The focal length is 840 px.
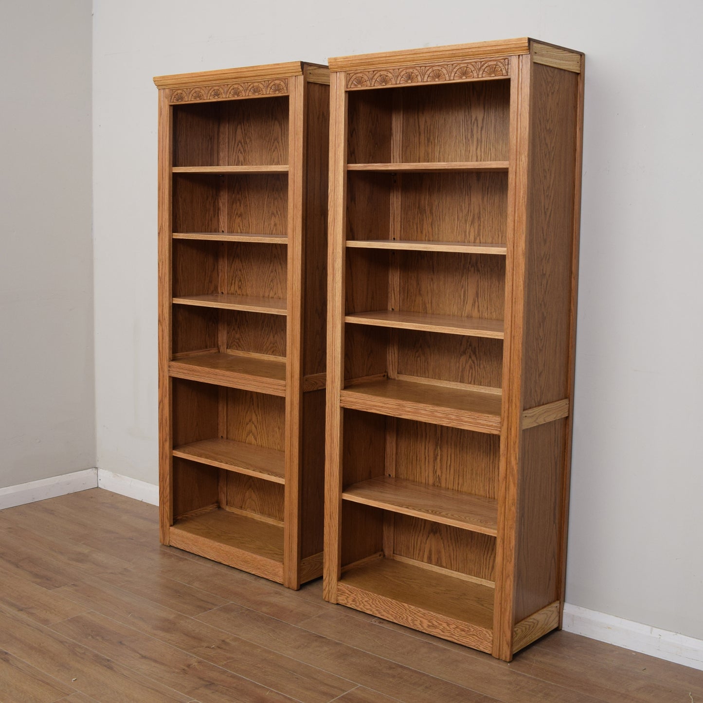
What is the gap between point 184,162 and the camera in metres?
4.01

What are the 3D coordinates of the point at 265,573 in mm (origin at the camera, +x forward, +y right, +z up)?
(3760, -385, -997)

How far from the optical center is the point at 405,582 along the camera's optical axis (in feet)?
11.7

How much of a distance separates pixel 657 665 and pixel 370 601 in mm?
1109

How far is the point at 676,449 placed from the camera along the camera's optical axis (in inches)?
119

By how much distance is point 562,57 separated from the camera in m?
2.97

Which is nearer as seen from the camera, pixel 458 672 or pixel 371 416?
pixel 458 672

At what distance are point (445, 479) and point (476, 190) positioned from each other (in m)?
1.23

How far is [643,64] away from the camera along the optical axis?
2973mm

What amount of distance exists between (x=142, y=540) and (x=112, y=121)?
7.80ft

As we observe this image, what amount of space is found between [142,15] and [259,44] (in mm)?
909

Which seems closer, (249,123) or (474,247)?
(474,247)

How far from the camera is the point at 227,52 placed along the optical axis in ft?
13.9

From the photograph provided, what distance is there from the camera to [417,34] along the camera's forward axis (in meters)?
3.55

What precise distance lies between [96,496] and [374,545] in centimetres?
196

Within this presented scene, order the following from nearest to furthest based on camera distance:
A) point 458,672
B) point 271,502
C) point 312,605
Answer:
point 458,672 → point 312,605 → point 271,502

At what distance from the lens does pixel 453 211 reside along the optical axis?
3.48m

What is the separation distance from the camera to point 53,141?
4.77 metres

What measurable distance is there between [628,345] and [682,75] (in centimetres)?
96

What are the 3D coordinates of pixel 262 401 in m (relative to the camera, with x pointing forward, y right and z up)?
(4.23, -0.45, -0.25)

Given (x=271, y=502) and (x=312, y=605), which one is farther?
(x=271, y=502)

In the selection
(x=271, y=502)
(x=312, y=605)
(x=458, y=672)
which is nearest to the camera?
(x=458, y=672)

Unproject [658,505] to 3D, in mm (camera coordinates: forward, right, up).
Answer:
(3096, 1138, -569)
